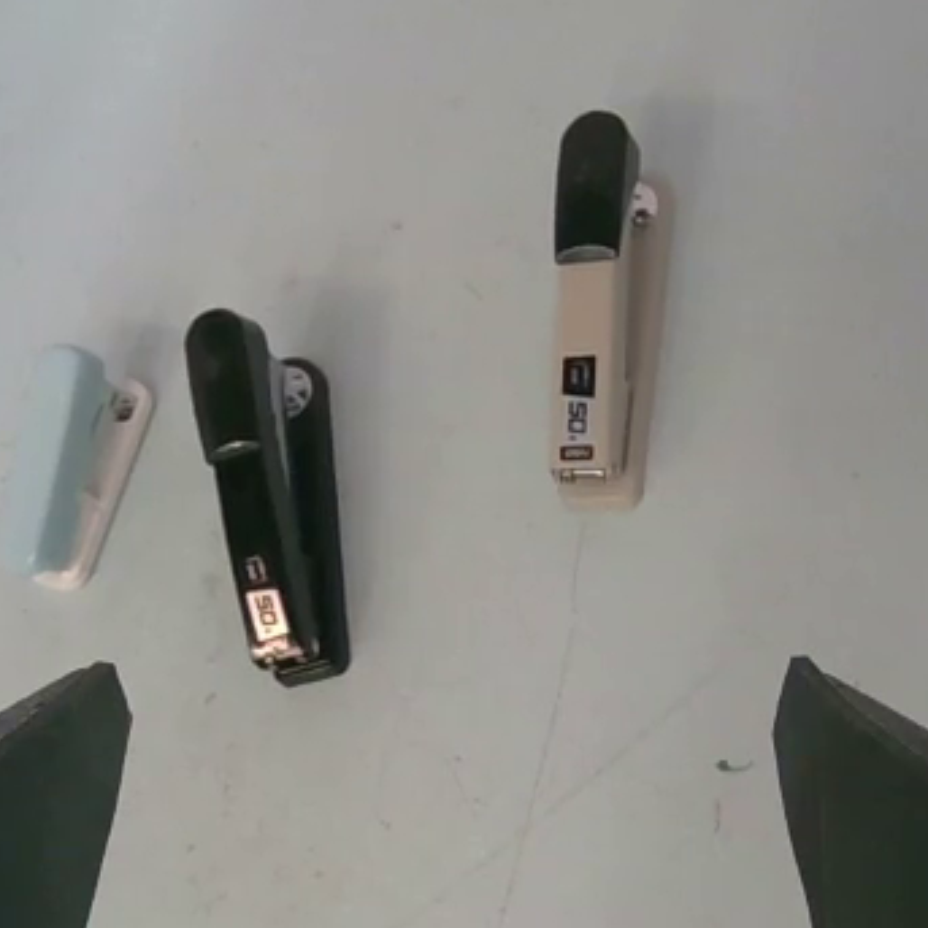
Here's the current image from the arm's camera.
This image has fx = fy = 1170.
- the black stapler at x=266, y=491 longest dimension (centimetres): 14.9
- distance from the black stapler at x=266, y=491 to the beige stapler at x=593, y=317 (centimetres): 14.3
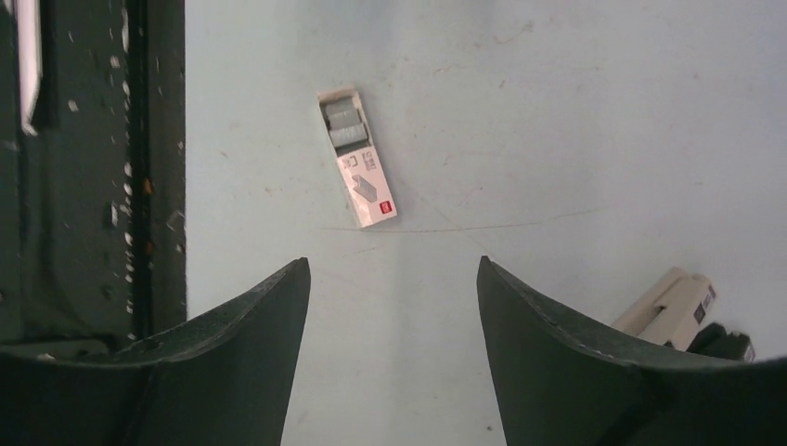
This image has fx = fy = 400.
- the small white box longest dimension (centimetres): 10.1
- distance from the small white box at x=369, y=190 to the grey staples at x=341, y=124 (centimetres): 5.4
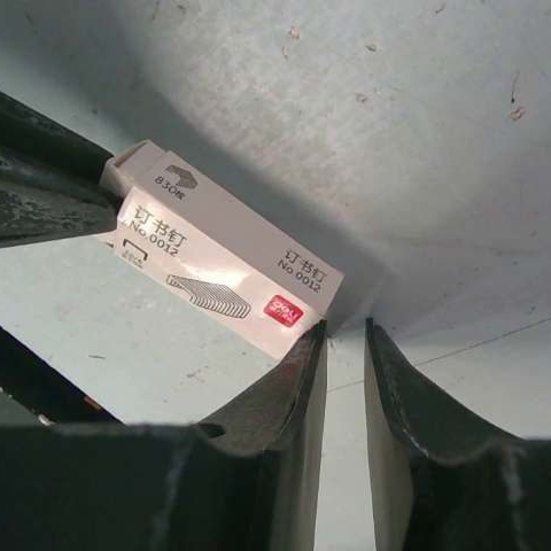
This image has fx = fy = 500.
- the little box longest dimension (centimetres): 6.1
